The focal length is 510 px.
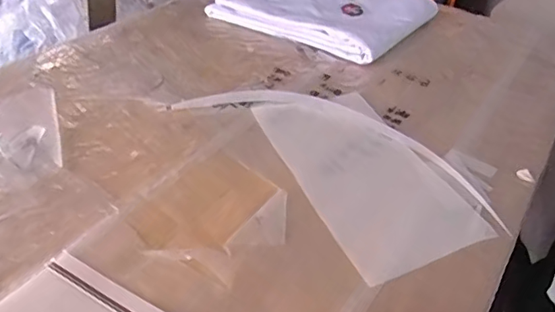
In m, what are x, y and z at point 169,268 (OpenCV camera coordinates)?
(-0.076, 0.082, 0.375)

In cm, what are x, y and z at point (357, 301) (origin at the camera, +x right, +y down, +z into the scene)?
(5.7, 10.5, 35.3)

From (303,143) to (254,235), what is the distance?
0.132m

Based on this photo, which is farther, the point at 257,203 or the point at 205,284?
the point at 257,203

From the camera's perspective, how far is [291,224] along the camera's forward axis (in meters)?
0.413

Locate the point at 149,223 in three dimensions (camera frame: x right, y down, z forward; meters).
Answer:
(-0.099, 0.054, 0.415)

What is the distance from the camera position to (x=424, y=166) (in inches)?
18.71

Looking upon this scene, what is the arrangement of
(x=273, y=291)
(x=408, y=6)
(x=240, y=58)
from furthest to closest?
(x=408, y=6), (x=240, y=58), (x=273, y=291)

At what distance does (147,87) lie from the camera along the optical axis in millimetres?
578

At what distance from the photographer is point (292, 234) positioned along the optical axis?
15.93 inches

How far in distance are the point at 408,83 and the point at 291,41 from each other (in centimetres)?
16.6

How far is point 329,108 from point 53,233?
28.2 cm

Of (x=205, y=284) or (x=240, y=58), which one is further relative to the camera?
(x=240, y=58)

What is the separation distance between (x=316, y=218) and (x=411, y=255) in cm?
8.4

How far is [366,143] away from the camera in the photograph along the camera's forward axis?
0.506m

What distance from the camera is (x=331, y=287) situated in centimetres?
36.5

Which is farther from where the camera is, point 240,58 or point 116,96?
point 240,58

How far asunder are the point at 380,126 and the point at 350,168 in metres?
0.071

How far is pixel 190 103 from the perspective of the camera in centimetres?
55.4

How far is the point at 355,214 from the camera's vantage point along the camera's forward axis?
16.95 inches

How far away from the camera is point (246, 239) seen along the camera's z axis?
1.319 ft

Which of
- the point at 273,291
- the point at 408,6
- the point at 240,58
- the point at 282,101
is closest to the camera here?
the point at 273,291

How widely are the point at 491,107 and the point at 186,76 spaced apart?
35.3 centimetres
